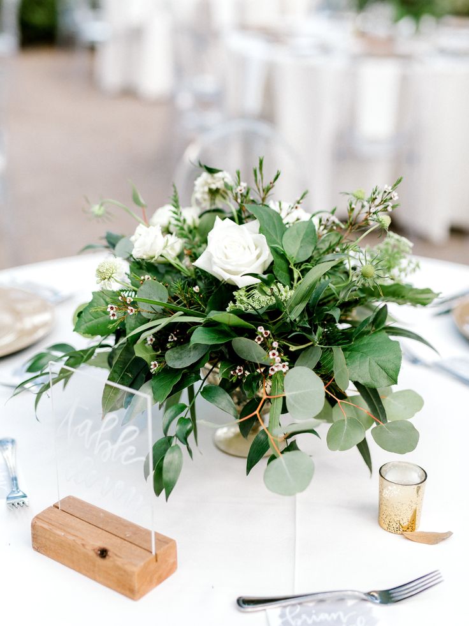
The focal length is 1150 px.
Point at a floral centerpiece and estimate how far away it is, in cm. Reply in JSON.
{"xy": [255, 321], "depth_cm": 114.6}
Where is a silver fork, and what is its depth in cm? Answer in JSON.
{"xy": [345, 594], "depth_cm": 104.2}
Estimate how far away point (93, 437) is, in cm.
109.5
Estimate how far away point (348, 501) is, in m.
1.180
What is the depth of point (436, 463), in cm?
125.1
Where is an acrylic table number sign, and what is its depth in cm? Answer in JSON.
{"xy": [104, 485], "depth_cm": 110.1}
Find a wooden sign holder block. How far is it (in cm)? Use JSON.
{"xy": [104, 547], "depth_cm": 105.3}
